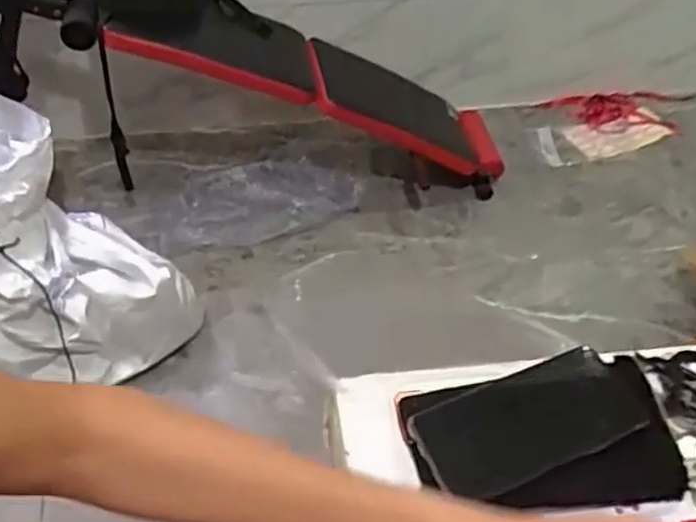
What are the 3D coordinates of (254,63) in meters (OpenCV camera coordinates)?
(-0.207, -0.434, 1.579)

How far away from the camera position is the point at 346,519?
1.322 feet

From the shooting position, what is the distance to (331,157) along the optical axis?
2.06 meters

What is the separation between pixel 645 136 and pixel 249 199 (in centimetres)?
109.2

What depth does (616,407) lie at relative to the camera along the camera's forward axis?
571mm

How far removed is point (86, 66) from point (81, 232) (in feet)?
1.79

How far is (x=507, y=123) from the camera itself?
2.05 m

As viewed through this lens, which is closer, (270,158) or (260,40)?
(260,40)

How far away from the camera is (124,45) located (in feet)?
4.93

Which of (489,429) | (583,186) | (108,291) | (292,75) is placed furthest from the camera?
(583,186)

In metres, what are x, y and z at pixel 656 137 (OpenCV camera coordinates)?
(0.830, -0.336, 2.052)

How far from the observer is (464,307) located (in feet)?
5.72

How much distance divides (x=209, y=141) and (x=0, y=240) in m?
0.79

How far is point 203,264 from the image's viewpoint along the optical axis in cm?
174.2

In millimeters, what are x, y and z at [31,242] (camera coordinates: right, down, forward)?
(-655, -38, 1452)

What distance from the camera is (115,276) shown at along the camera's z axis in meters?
1.48

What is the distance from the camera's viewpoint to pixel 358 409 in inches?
23.57

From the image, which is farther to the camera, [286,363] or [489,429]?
[286,363]

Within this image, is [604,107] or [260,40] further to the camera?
[604,107]

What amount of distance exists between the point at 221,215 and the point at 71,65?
56.6 centimetres

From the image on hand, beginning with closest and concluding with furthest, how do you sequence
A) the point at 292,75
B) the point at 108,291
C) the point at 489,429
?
the point at 489,429, the point at 108,291, the point at 292,75

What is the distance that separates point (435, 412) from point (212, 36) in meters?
1.20

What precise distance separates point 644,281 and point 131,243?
1.17m
